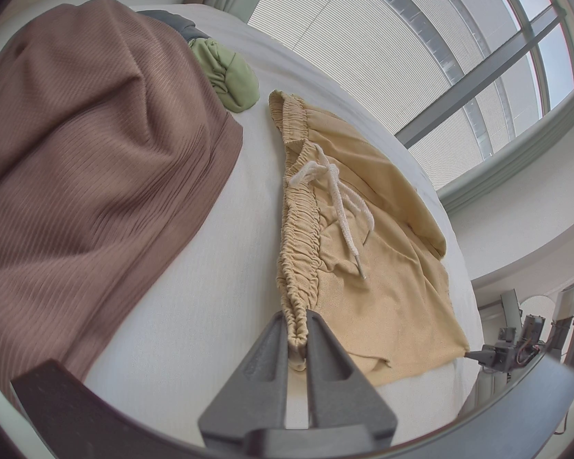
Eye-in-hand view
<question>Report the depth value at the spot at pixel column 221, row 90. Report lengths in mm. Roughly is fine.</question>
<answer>168</answer>
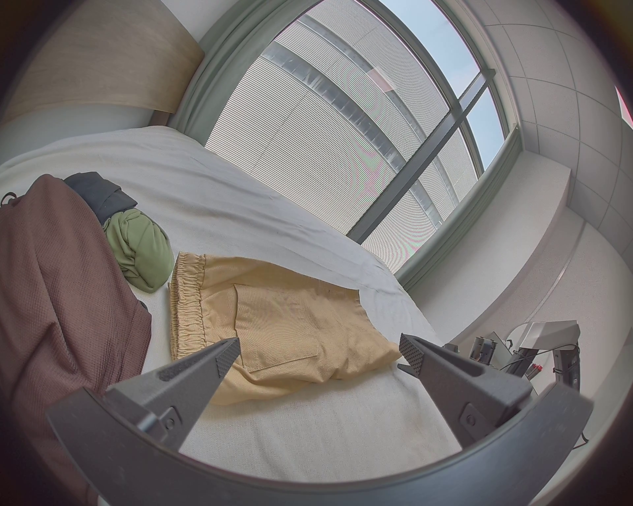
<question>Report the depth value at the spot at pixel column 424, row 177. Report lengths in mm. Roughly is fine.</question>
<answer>1284</answer>
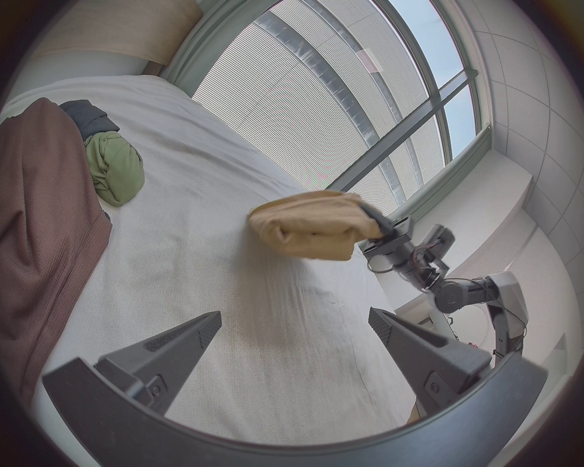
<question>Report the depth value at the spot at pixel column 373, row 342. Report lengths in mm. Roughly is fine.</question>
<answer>401</answer>
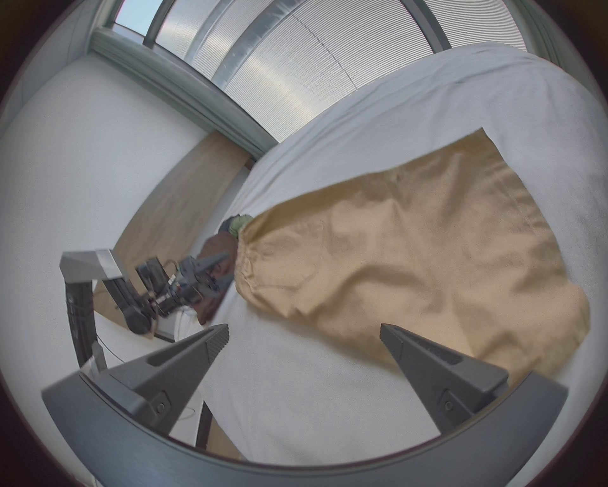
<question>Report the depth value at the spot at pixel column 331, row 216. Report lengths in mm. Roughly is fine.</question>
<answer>251</answer>
